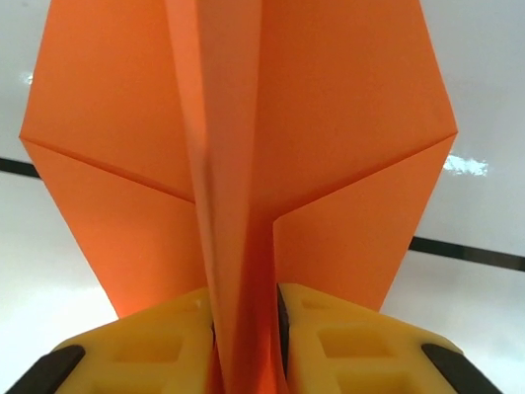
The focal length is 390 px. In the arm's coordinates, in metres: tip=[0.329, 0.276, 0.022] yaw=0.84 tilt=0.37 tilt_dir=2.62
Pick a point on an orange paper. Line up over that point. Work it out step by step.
Orange paper: pixel (166, 95)
Going straight down, the gripper lands at: (250, 305)
Error right in the image ≈ -0.021 m
Error up in the image ≈ 0.050 m
Image right, in the arm's axes = (cos(yaw), sin(yaw)) = (cos(0.84), sin(0.84)) = (0.667, 0.745)
Image up, in the arm's axes = (-sin(yaw), cos(yaw)) = (-0.745, 0.667)
Move = error right × image right + error up × image up = -0.021 × (0.667, 0.745) + 0.050 × (-0.745, 0.667) = (-0.051, 0.018) m
Goal = tip + move = (0.329, 0.276) + (-0.051, 0.018) = (0.278, 0.294) m
Length of the move = √((-0.051)² + 0.018²) = 0.054 m
Lined up before moving (within 0.02 m)? 0.054 ≥ 0.02, so no
